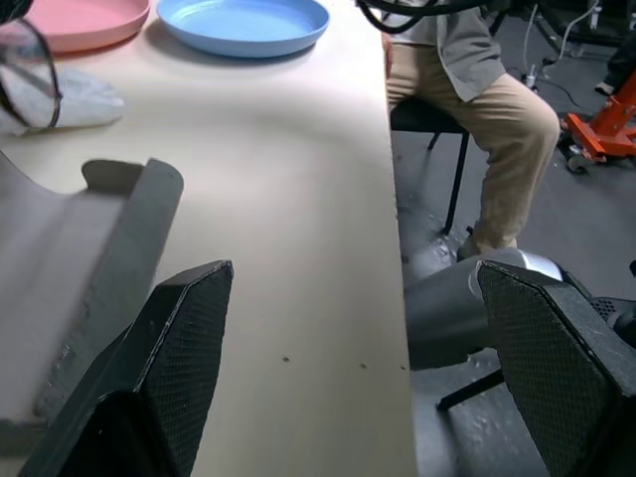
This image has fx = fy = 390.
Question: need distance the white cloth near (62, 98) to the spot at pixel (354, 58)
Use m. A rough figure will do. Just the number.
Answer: 0.30

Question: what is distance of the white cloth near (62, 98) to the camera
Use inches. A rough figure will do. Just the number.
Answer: 11

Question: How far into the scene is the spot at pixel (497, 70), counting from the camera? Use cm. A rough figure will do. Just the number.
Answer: 105

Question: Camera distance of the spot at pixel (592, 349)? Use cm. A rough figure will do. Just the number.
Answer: 6

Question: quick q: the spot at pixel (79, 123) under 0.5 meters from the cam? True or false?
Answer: True

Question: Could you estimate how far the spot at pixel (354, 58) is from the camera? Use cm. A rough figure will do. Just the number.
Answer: 45

